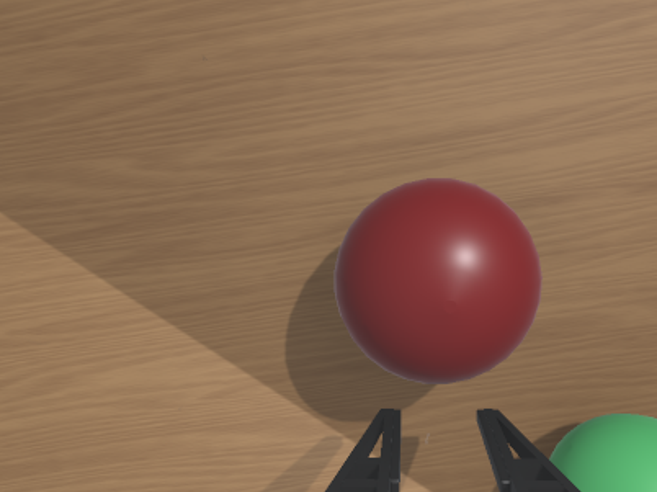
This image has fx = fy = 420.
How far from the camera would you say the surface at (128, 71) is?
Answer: about 7.0 in
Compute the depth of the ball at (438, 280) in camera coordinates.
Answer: about 4.1 in
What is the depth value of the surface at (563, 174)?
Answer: about 6.2 in
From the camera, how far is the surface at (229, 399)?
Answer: about 7.4 in
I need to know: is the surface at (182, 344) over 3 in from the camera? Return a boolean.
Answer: true
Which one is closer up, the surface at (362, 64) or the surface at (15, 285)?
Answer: the surface at (362, 64)
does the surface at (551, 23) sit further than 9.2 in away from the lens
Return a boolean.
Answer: false
